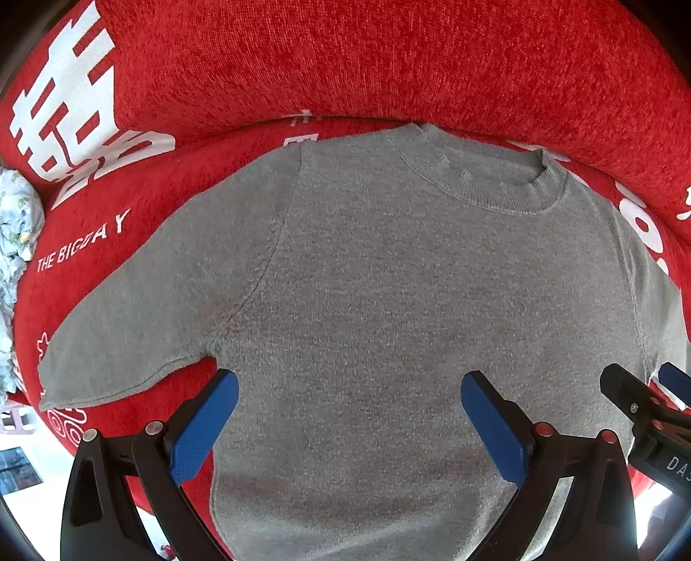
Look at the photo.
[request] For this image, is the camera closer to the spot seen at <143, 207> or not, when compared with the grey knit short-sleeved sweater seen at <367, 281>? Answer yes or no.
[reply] No.
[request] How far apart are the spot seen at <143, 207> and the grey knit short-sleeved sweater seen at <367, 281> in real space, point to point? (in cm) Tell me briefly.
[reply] Looks like 23 cm.
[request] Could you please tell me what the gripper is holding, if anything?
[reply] It doesn't appear to be holding anything.
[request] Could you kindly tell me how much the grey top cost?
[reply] Sorry, the photo can't show its price.
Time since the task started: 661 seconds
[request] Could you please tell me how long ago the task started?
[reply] The task started 661 seconds ago.
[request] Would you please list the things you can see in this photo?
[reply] I can see a grey top, red fabric with white printing, black gripper parts with blue pads, and some pale patterned fabric at the left edge.
